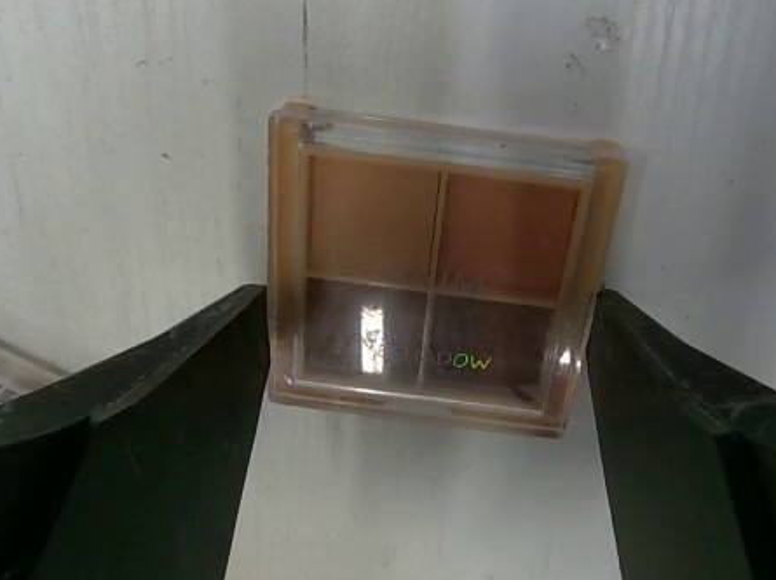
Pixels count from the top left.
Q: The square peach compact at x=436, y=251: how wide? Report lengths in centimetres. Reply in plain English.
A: The physical width of the square peach compact at x=436, y=251 comes out to 6.9cm.
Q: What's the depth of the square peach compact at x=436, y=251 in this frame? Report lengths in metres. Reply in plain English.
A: Along the camera's viewing axis, the square peach compact at x=436, y=251 is 0.140m out.
